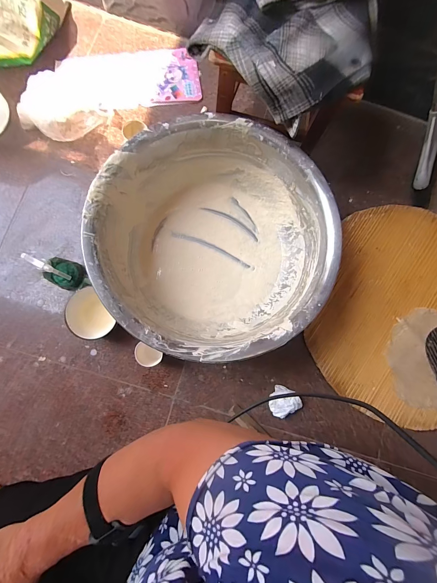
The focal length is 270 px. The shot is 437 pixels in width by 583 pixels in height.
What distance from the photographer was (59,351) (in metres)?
0.772

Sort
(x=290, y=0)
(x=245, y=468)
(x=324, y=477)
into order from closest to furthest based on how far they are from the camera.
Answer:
(x=324, y=477) → (x=245, y=468) → (x=290, y=0)

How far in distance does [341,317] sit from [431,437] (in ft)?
1.483

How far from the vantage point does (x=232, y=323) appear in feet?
2.601

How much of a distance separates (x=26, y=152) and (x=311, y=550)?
111.9 cm

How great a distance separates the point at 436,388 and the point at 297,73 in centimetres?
93.3

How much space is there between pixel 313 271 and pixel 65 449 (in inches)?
32.47

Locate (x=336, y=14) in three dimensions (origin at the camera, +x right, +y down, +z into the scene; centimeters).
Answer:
(27.4, -64.0, 61.8)

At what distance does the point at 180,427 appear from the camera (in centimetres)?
28.2

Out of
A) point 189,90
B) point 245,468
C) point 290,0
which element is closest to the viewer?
point 245,468

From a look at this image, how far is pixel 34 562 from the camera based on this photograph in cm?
29.6

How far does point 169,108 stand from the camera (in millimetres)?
908

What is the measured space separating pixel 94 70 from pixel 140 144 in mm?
454

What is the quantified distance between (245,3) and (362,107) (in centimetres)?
45.1

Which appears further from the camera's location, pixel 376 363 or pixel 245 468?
pixel 376 363

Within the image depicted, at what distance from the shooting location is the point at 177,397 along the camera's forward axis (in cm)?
77.5

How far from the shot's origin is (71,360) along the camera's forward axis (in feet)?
2.524

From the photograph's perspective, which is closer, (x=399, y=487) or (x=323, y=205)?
(x=399, y=487)

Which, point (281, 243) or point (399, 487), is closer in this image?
point (399, 487)

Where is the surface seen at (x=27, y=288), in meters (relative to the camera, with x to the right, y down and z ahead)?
(-0.562, -0.009, 0.786)

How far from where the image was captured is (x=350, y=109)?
2.657ft

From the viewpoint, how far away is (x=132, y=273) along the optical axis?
76.9cm

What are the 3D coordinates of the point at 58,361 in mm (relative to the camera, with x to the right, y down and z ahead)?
(-460, 201, 766)
